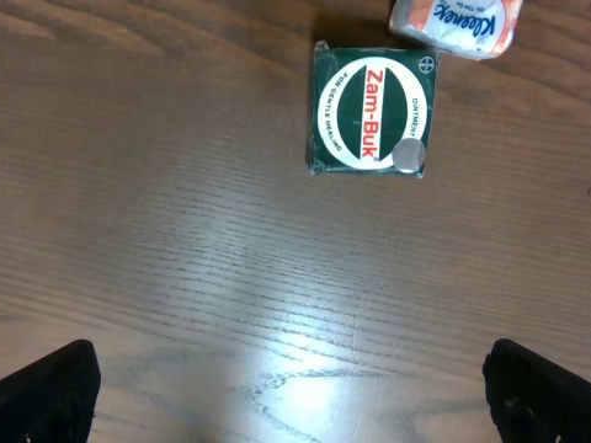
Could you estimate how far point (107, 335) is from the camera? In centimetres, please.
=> 26.8 centimeters
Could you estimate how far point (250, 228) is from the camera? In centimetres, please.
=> 24.6 centimeters
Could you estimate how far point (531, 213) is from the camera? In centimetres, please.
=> 24.2 centimeters
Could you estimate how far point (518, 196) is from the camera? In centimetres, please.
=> 23.9 centimeters
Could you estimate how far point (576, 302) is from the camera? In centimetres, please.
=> 25.9 centimeters
